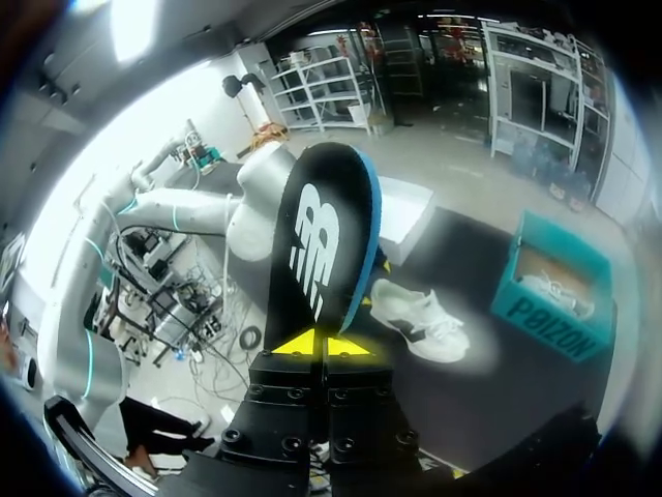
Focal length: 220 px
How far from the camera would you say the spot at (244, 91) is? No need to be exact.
355 centimeters.

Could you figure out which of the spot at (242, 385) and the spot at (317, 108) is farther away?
The spot at (317, 108).

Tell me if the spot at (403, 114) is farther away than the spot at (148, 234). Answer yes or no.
Yes.

